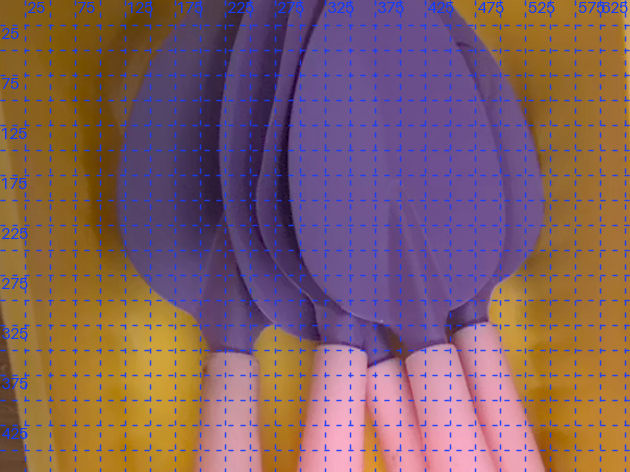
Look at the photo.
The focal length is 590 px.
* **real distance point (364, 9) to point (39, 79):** 89 mm
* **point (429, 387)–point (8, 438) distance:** 134 mm
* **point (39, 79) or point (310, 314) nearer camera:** Point (39, 79)
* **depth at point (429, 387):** 182 mm
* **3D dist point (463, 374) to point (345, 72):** 97 mm
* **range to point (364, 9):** 194 mm
